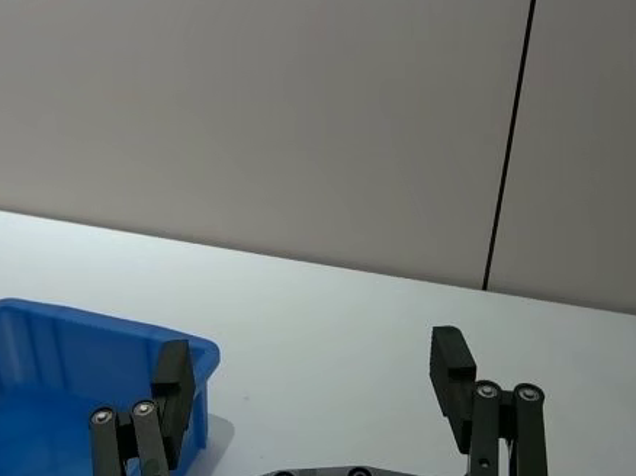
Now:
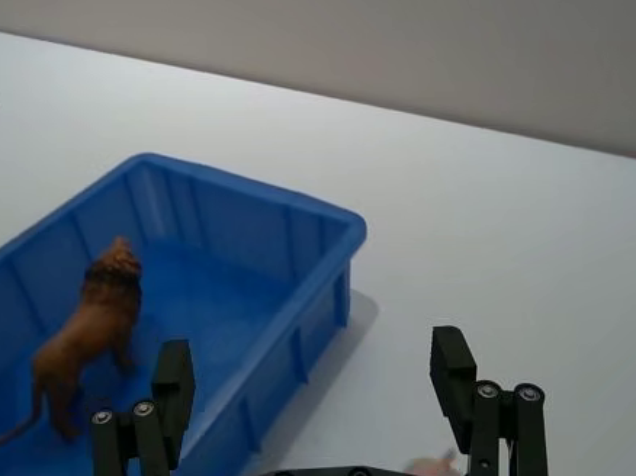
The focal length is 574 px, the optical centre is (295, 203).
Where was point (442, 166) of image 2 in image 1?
[285, 298]
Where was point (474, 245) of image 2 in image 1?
[315, 365]
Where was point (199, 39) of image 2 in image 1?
[57, 191]
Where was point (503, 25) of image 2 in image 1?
[326, 179]
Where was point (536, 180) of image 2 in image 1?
[363, 305]
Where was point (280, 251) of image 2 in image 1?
[142, 383]
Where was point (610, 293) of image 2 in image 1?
[426, 395]
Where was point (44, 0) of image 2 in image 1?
out of view
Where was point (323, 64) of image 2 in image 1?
[176, 212]
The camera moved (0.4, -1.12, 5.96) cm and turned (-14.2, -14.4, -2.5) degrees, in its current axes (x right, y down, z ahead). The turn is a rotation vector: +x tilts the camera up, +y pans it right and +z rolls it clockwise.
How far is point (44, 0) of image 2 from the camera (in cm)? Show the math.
In image 1: out of view, so can't triangulate
Depth by eye: about 76.2 cm
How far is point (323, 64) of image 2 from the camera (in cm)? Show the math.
In image 1: (176, 212)
Lens distortion: small
Corrected for the turn = (176, 212) rotated by (14.2, 14.4, 2.5) degrees = (324, 66)
Disparity in y = 66 - 64 = 2 px, too small to triangulate
Depth by eye: about 59.3 cm
